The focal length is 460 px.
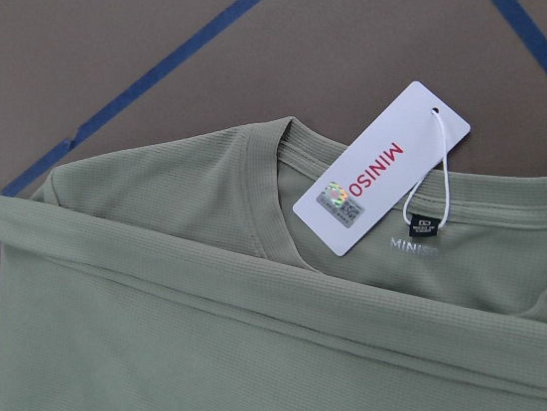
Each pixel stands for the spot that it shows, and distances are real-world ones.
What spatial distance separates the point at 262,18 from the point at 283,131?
71 millimetres

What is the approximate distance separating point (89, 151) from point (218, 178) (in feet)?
0.32

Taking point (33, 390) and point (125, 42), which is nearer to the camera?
point (125, 42)

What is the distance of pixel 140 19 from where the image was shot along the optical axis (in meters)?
0.29

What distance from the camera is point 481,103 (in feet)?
0.80

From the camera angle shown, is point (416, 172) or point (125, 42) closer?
point (416, 172)

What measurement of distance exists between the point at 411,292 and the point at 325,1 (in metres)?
0.17

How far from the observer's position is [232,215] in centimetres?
28.2

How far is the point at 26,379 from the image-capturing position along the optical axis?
0.32 metres

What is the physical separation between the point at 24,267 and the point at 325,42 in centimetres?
25.4

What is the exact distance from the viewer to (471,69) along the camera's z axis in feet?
0.81

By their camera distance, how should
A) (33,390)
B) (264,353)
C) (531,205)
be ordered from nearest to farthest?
(531,205), (264,353), (33,390)

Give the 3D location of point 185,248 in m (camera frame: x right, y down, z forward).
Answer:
(-0.055, 0.027, 0.287)

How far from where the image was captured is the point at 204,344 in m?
0.29

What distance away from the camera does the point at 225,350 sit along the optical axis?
284 mm

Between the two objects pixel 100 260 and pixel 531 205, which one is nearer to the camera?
pixel 531 205

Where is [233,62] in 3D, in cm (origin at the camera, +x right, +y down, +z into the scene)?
(-2.4, -8.7, 27.4)

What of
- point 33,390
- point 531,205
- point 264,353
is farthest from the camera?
point 33,390

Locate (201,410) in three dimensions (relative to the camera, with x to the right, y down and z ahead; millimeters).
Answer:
(-45, 127, 288)

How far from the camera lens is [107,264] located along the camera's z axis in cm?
30.2

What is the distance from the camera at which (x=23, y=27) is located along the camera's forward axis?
0.32m

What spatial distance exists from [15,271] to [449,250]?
0.942 feet

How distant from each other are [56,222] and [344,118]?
0.667 feet
